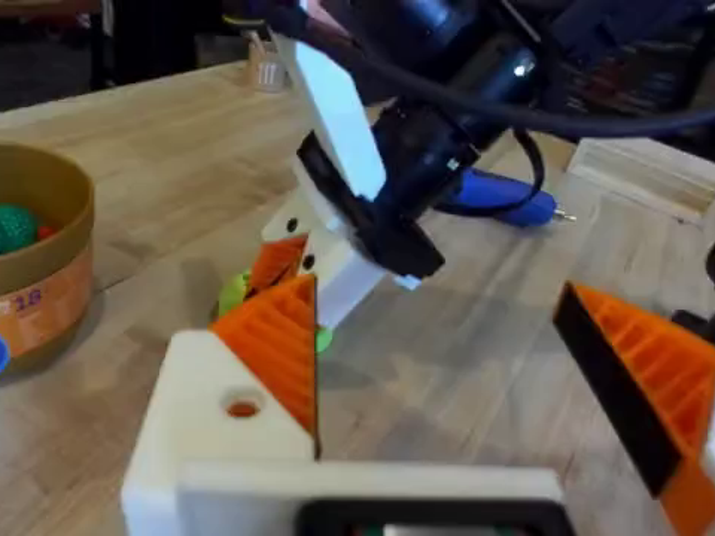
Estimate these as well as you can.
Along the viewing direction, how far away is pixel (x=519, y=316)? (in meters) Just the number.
0.494
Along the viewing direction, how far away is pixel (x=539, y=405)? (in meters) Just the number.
0.410
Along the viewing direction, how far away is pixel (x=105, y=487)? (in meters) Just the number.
0.281
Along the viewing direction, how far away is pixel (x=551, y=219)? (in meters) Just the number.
0.668
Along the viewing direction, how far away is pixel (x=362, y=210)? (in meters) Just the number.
0.288
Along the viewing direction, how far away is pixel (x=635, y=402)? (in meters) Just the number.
0.135
